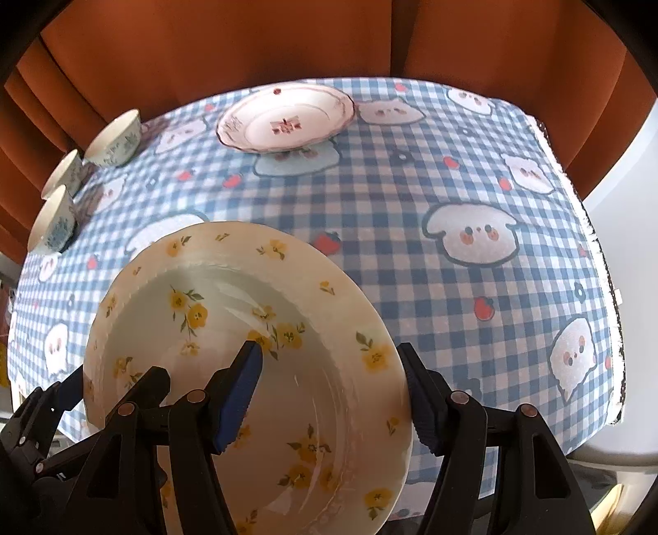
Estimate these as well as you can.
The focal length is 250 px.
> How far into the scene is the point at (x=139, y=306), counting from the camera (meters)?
That's 0.120 m.
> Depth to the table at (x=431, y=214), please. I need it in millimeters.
The camera is 228 mm from the table at (x=431, y=214).
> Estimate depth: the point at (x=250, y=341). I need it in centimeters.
It's about 10.8 cm away.
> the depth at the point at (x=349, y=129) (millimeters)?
281 mm.
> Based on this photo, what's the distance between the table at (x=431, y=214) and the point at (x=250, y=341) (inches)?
8.1 in
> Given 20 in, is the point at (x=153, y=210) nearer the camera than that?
yep
